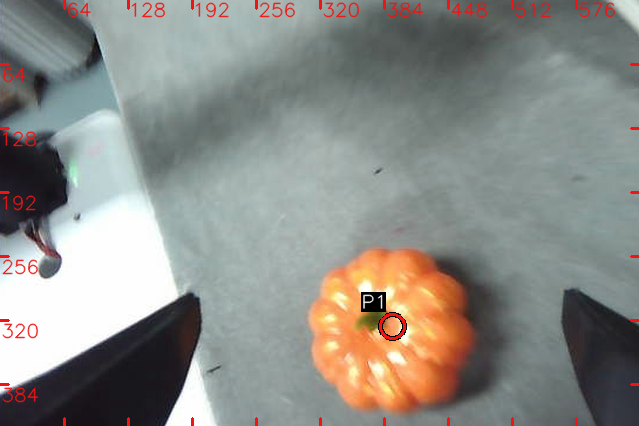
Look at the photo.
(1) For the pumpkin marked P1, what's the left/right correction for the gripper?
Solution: 5 mm right
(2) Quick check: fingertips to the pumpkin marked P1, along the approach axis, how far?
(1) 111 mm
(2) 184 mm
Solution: 1
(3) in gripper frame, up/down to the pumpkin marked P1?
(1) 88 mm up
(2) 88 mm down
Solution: 2
